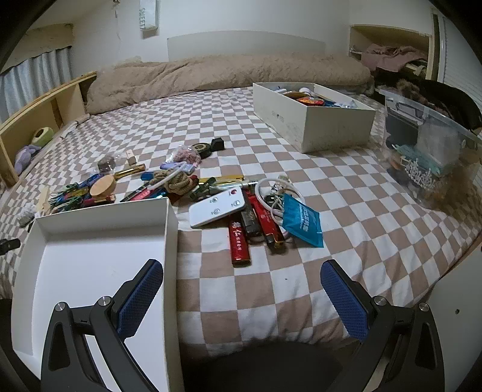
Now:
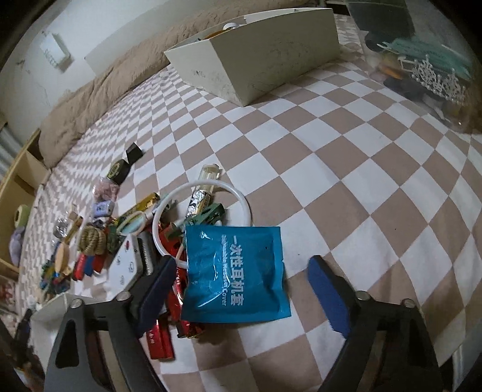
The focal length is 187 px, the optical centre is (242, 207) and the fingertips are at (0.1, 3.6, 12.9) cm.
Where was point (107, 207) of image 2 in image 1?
[190, 168]
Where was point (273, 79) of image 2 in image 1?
[324, 144]
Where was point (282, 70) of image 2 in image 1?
[331, 140]
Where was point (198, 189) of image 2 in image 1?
[278, 184]
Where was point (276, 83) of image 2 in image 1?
[324, 147]
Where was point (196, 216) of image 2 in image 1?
[279, 195]
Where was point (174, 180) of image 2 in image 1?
[256, 174]
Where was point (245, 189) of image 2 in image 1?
[303, 194]
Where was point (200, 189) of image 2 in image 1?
[279, 184]
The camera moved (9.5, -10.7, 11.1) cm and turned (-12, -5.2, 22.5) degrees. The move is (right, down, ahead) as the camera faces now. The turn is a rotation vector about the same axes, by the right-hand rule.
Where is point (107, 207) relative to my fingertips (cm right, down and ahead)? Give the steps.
In image 1: (190, 168)
Lens distortion: too large to triangulate
Depth ≈ 22.4 cm
Right of the camera ≈ -20.1 cm
Down from the camera ≈ 0.0 cm
Offset = (right, down, depth) - fingertips = (-20.1, 0.0, 22.4) - (0.1, 3.6, 12.9) = (-20.2, -3.6, 9.5) cm
Would the fingertips close on that exact spot? no
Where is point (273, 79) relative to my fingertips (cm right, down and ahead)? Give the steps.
In image 1: (324, 144)
Lens distortion: too large to triangulate
Depth ≈ 22.9 cm
Right of the camera ≈ 4.6 cm
Down from the camera ≈ -19.3 cm
Offset = (right, down, depth) - fingertips = (4.6, -19.3, 22.9) - (0.1, 3.6, 12.9) = (4.5, -22.9, 10.0) cm
Would the fingertips close on that exact spot? no
